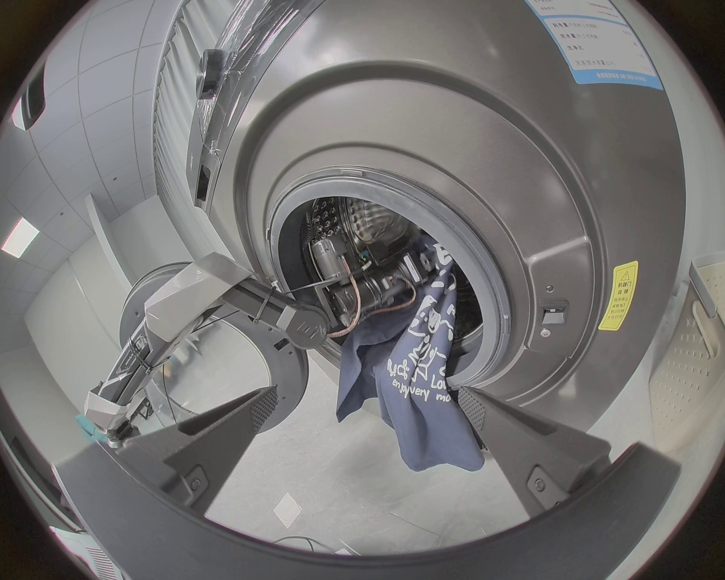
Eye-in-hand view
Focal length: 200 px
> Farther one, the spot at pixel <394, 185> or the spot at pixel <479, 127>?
spot at pixel <394, 185>
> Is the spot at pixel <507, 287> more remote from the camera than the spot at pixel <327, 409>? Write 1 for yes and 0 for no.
0
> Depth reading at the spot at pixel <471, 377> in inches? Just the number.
7.7
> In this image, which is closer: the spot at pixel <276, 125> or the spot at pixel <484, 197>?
spot at pixel <484, 197>
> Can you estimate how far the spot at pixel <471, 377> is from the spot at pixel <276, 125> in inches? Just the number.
12.7
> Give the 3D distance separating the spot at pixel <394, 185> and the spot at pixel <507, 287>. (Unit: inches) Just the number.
4.2
